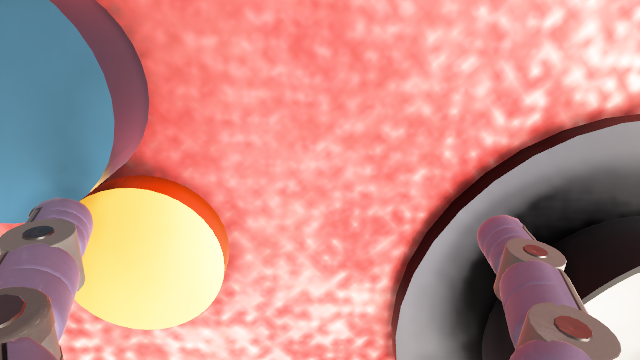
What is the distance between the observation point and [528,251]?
0.373 ft

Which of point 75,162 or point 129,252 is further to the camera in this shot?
point 129,252

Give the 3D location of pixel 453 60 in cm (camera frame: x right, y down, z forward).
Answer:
(5.8, -5.1, 16.9)

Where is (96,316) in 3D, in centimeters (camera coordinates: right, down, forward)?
(-11.8, 7.2, 20.7)

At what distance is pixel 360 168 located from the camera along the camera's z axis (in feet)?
0.606

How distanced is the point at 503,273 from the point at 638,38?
5.26 inches

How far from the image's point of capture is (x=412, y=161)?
185mm

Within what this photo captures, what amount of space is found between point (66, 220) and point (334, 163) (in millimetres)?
108

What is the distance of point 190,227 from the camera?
17.4cm

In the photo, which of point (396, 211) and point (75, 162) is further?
point (396, 211)

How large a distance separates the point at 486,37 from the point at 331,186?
0.093 m

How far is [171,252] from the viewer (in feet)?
0.585

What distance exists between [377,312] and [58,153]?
6.64 inches

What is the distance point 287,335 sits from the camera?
0.219 meters

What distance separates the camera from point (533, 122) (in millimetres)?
182

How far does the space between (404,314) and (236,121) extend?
13.0 cm

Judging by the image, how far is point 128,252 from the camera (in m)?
0.177

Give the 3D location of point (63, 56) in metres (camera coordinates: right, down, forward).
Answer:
(-0.083, -0.040, 0.127)

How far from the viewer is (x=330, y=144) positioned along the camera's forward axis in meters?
0.179

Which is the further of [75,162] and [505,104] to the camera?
[505,104]

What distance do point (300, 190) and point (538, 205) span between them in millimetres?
113
